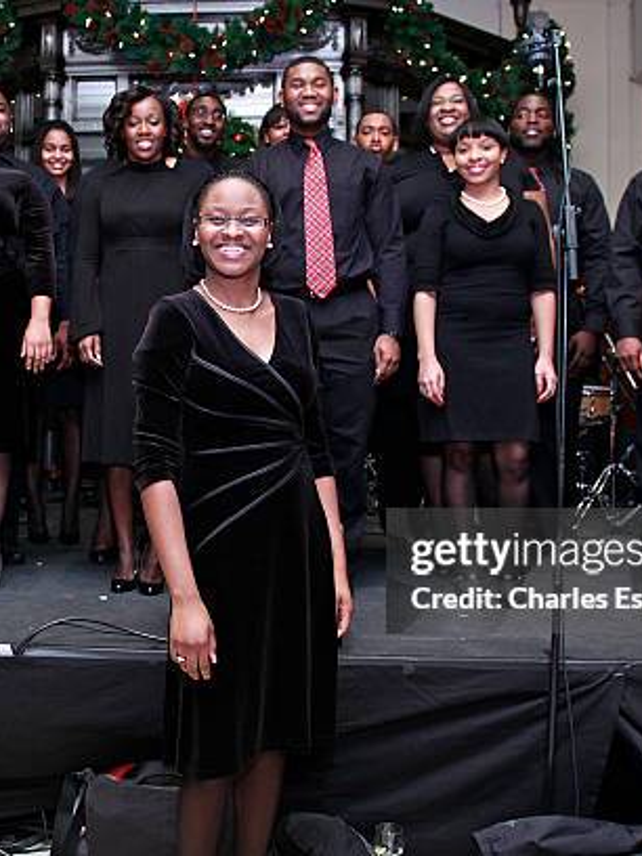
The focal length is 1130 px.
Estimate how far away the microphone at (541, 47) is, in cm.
260.7
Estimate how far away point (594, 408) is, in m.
6.121
